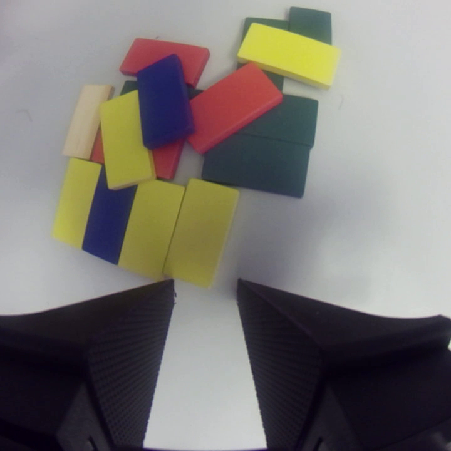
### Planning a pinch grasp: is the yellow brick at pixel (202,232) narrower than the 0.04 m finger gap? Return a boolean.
True

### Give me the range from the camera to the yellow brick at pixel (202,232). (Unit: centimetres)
I'd say 11.5 cm.

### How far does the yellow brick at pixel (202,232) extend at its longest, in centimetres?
I'd guess 4.1 cm.

